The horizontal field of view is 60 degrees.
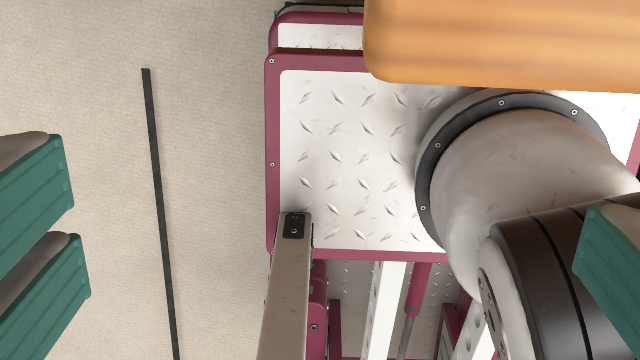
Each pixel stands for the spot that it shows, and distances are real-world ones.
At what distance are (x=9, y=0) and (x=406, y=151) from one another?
3.577 ft

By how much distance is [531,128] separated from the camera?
41.3 centimetres

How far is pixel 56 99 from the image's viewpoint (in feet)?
4.249

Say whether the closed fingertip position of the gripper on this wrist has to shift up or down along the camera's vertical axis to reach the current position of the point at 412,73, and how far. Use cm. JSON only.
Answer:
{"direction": "up", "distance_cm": 4.7}

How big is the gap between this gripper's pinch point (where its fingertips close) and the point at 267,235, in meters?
0.424

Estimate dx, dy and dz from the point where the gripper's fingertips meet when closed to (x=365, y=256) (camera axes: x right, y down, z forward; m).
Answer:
(0.045, 0.067, 0.427)

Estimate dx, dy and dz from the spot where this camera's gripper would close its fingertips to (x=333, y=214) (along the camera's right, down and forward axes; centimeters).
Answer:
(1.2, 2.2, 40.6)

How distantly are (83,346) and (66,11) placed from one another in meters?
0.973

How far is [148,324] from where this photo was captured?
62.23 inches

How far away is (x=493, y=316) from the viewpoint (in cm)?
33.1

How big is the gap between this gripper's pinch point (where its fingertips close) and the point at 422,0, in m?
0.086

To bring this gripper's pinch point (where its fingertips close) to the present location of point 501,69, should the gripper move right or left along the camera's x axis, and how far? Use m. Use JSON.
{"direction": "right", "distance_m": 0.059}

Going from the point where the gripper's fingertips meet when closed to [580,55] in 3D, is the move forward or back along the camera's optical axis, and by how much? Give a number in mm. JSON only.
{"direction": "forward", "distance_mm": 47}

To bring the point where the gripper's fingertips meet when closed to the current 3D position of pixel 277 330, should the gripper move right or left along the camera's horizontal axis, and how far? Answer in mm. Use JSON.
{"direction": "left", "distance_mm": 31}

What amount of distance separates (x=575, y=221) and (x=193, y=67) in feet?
3.494

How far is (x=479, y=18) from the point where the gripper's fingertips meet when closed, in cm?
9.1

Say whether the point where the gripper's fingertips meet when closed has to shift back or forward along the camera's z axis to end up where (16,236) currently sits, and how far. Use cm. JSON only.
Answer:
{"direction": "back", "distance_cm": 2.4}

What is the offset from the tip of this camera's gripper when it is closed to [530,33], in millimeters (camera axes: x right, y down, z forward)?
(66, -59, 44)

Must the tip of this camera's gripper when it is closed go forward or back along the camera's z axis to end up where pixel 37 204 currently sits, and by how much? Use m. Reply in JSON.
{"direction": "back", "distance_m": 0.019}

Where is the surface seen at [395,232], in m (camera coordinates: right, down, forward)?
(0.075, 0.052, 0.546)
